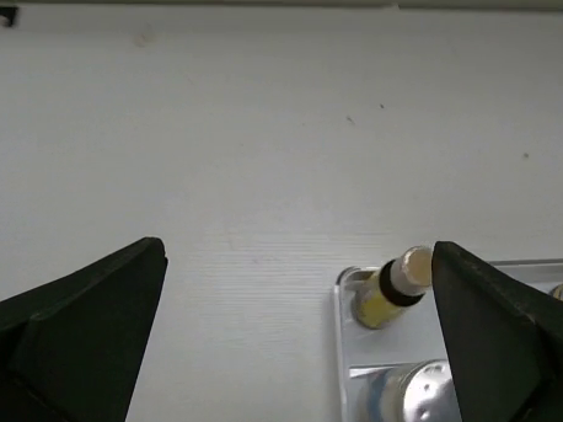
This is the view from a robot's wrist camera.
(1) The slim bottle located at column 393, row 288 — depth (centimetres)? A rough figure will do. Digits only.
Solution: 34
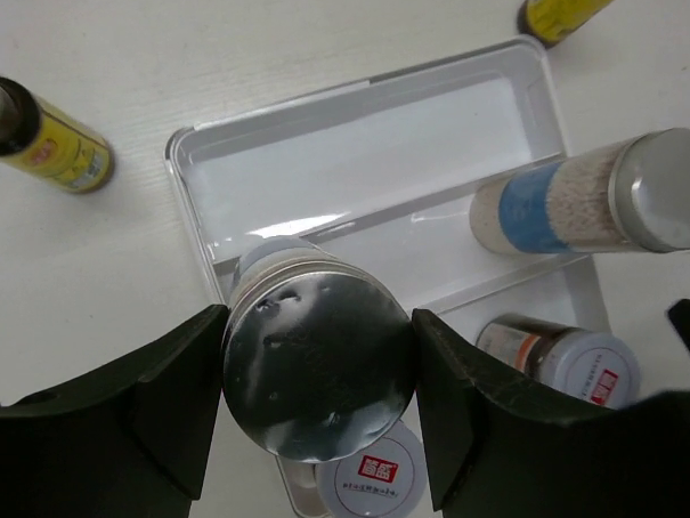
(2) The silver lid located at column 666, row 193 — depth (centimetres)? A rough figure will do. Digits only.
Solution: 21
